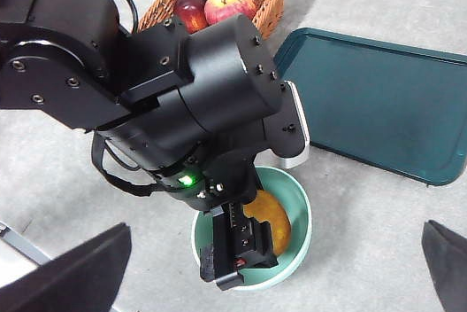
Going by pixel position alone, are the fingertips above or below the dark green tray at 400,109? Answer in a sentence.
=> In the picture, the fingertips are below the dark green tray at 400,109.
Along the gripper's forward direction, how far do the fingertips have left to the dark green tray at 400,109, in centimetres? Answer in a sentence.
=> To be level with the dark green tray at 400,109, the gripper must still advance 33.1 cm.
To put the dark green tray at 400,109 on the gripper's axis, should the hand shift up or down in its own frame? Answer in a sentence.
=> To aim directly at the dark green tray at 400,109, the end effector must shift, in its own frame, down.
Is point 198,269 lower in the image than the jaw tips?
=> Yes.
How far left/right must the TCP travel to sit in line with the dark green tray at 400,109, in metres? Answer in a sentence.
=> Laterally, the dark green tray at 400,109 lies away from the gripper tips by 0.140 m to the right.
